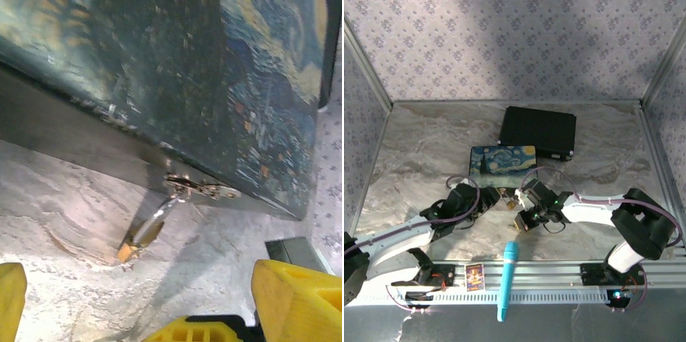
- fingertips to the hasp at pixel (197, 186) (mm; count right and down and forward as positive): (27, -12, 41)
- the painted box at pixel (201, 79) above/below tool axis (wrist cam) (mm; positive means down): -59
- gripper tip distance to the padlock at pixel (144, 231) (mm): 58
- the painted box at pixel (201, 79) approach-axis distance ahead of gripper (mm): 28
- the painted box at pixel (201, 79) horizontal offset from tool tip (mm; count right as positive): 21
